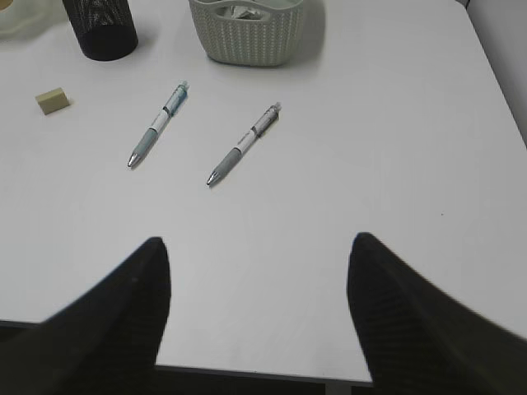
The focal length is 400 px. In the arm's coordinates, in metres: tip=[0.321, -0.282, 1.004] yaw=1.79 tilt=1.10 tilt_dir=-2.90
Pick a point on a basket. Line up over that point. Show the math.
Basket: pixel (266, 41)
Going straight down, the gripper lands: below the picture
Offset right in the picture ≈ 0.008 m
Offset up in the picture ≈ 0.393 m
Picture right, in the arm's axes = (cos(yaw), sin(yaw)) = (cos(1.79), sin(1.79)) = (-0.217, 0.976)
Picture up, in the arm's axes = (-sin(yaw), cos(yaw)) = (-0.976, -0.217)
Move = offset right · picture right + offset up · picture up = 0.008 · (-0.217, 0.976) + 0.393 · (-0.976, -0.217) = (-0.385, -0.077) m
Goal = tip + move = (0.321, -0.282) + (-0.385, -0.077) = (-0.064, -0.359) m
Length of the move = √((-0.385)² + (-0.077)²) = 0.393 m
Lined up before the move (within 0.02 m)? 0.393 ≥ 0.02, so no
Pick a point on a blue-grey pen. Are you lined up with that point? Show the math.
Blue-grey pen: pixel (151, 136)
Going straight down, the gripper lands: below the picture
Offset right in the picture ≈ -0.124 m
Offset up in the picture ≈ 0.268 m
Picture right, in the arm's axes = (cos(yaw), sin(yaw)) = (cos(1.79), sin(1.79)) = (-0.217, 0.976)
Picture up, in the arm's axes = (-sin(yaw), cos(yaw)) = (-0.976, -0.217)
Move = offset right · picture right + offset up · picture up = -0.124 · (-0.217, 0.976) + 0.268 · (-0.976, -0.217) = (-0.235, -0.179) m
Goal = tip + move = (0.321, -0.282) + (-0.235, -0.179) = (0.086, -0.461) m
Length of the move = √((-0.235)² + (-0.179)²) = 0.295 m
Lined up (within 0.02 m)? 0.295 ≥ 0.02, so no
